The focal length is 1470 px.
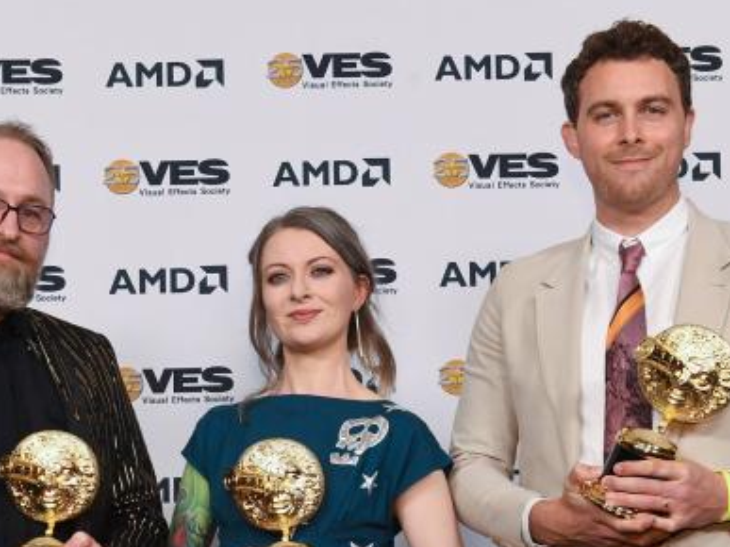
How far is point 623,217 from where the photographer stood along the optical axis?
8.03 feet

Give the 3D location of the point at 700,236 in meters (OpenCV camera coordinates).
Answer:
(0.54, -0.06, 2.38)

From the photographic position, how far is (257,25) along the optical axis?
11.7ft

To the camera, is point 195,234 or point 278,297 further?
point 195,234

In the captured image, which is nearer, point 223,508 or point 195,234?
point 223,508

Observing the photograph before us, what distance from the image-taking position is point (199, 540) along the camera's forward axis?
2.65 meters

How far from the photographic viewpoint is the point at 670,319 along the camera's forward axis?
233cm

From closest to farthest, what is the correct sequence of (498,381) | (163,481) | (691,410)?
(691,410) < (498,381) < (163,481)

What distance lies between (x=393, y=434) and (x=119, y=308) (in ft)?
3.71

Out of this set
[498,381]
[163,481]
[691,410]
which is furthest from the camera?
[163,481]

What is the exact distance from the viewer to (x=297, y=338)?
104 inches

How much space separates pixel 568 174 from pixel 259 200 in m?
0.74

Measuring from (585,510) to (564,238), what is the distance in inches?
55.0

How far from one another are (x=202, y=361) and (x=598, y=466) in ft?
4.78

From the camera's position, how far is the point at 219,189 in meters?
3.50

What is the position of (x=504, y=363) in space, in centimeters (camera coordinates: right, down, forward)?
(24, 16, 255)

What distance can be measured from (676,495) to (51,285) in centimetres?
184

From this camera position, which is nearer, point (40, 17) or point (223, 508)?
point (223, 508)

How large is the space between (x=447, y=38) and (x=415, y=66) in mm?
104

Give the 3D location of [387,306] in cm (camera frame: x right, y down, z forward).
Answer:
(5, 8, 349)

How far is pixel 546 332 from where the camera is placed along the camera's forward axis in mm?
2432

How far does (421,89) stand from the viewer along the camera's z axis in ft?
11.5

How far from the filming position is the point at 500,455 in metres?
2.57
